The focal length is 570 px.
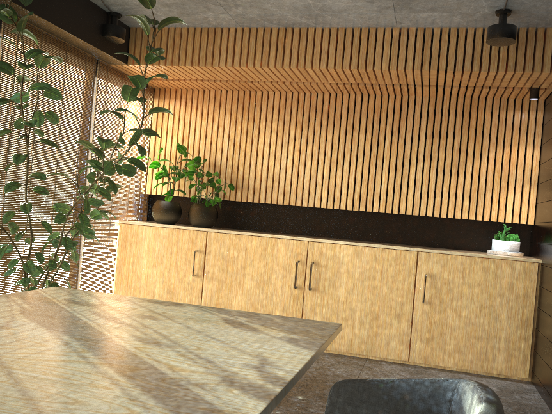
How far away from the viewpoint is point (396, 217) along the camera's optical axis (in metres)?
6.99

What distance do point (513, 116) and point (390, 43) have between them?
1.96m

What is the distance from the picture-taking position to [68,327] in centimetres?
246

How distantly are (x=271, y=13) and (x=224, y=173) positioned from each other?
92.0 inches

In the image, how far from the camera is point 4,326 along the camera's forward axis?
238 centimetres

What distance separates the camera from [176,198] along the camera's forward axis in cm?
777

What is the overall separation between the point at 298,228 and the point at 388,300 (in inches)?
64.8

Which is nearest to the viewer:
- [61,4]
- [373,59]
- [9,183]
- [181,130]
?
[9,183]

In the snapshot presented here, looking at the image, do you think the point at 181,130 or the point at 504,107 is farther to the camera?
the point at 181,130

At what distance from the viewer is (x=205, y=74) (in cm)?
665

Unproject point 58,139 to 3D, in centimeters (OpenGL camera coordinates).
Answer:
(-222, 69, -585)

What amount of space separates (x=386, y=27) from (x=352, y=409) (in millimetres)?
4457

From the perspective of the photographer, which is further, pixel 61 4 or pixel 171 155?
pixel 171 155

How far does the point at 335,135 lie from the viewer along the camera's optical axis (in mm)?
7027

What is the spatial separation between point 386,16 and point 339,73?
79 cm

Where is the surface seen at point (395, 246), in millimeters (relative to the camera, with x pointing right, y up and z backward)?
(1309, -434, -6176)

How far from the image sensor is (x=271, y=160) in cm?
723

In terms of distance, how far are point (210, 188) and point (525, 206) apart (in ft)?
12.6

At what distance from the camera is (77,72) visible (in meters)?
6.07

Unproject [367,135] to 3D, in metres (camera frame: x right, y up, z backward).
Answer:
(1.12, 0.87, -6.92)

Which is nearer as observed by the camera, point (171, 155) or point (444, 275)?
point (444, 275)

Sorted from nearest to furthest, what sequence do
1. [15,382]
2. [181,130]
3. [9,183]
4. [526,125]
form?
[15,382], [9,183], [526,125], [181,130]

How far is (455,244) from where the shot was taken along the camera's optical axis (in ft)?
22.3
